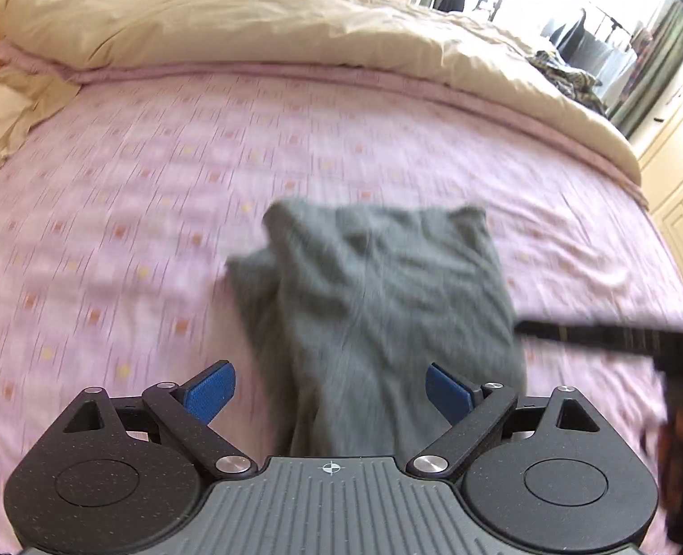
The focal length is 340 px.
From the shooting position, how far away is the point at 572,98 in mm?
676

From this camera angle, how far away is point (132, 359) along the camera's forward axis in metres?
0.21

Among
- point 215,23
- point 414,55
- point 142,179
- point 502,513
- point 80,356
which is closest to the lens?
point 502,513

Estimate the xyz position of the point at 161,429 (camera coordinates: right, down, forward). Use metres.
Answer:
(-0.045, 0.038, 0.069)

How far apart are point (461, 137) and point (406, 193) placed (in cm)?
21.5

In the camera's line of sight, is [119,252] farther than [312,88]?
No

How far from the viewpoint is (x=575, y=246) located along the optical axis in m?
0.41

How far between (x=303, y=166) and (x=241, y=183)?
74mm

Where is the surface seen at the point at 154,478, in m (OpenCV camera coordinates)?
(-0.037, 0.040, 0.050)

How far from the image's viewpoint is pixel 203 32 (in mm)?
394

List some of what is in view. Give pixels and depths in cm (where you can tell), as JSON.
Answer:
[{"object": "beige duvet", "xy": [289, 30], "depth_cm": 42.4}, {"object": "pink patterned bedsheet", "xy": [132, 214], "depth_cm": 27.4}, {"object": "grey knit garment", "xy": [379, 304]}]

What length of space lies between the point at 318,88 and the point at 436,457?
1.783 feet

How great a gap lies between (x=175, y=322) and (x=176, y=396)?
0.16 m

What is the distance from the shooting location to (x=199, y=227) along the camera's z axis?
28.3cm

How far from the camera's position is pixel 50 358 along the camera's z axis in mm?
186

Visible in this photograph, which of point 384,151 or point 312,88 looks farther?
point 312,88

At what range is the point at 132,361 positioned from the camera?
207mm

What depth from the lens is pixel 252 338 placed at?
0.762ft
